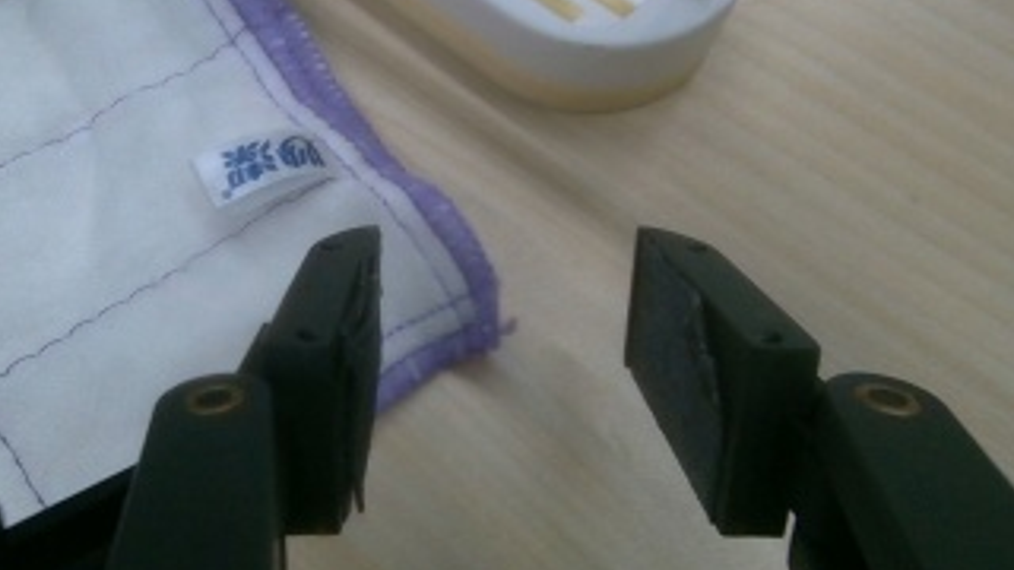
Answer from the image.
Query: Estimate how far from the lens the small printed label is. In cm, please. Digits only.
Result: 14.6
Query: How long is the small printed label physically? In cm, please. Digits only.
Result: 2.7
